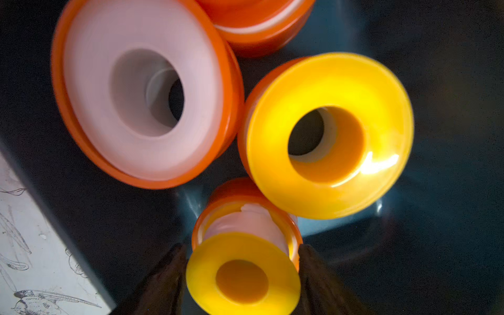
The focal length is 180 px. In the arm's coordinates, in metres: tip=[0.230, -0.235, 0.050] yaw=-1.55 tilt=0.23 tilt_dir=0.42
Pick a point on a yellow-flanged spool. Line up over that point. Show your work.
Yellow-flanged spool: pixel (242, 276)
Spot straight below the gripper: (244, 254)
Error right in the picture: about 0.000 m
Error up in the picture: about -0.008 m
Picture right, in the arm's axes = (cos(yaw), sin(yaw)) = (cos(-1.55), sin(-1.55)) = (0.021, -1.000)
Picture up, in the arm's axes = (-sin(yaw), cos(yaw)) = (1.000, 0.021)
Move = error right * picture right + error up * picture up = 0.000 * (0.021, -1.000) + (-0.008) * (1.000, 0.021) = (-0.008, 0.000) m
Goal = tip + move = (0.230, -0.235) + (-0.008, 0.000) = (0.222, -0.235) m
Distance to move = sqrt((-0.008)^2 + 0.000^2) = 0.008 m
Lined up to begin with (within 0.02 m)? 0.008 < 0.02, so yes
